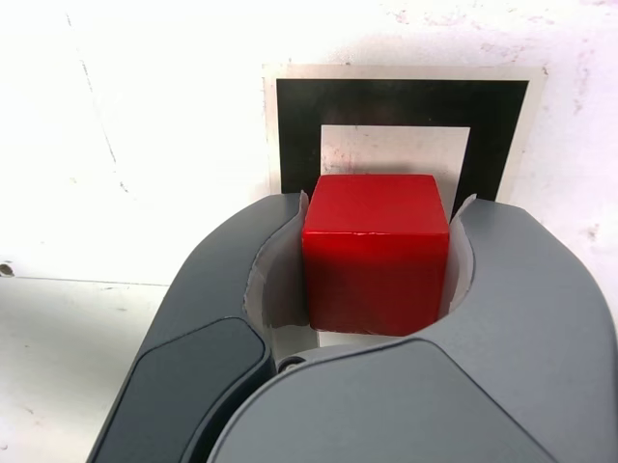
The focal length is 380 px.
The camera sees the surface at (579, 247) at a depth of 17.8 centimetres.
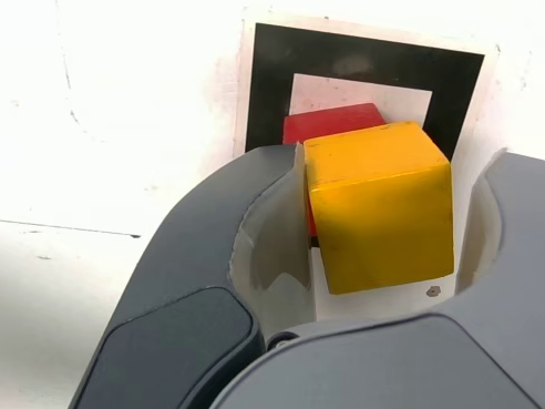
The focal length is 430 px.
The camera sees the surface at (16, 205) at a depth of 22.0 centimetres.
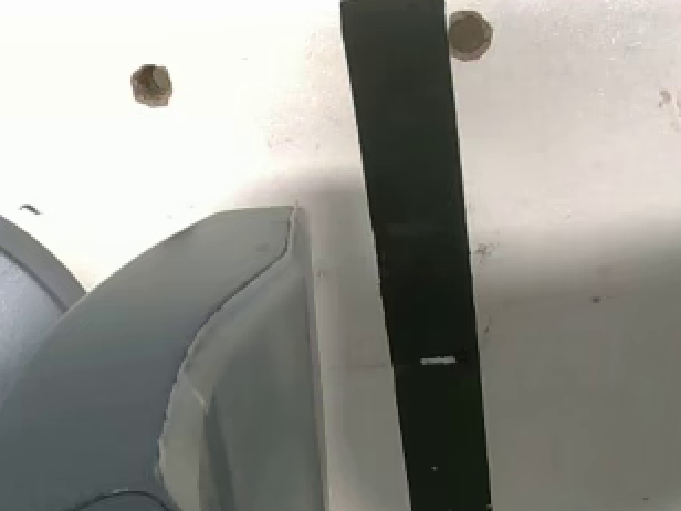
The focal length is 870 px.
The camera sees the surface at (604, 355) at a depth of 19.5 centimetres.
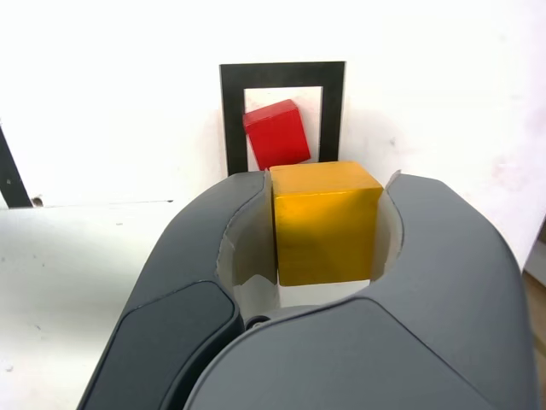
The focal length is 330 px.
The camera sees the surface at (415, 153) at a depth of 29.8 centimetres.
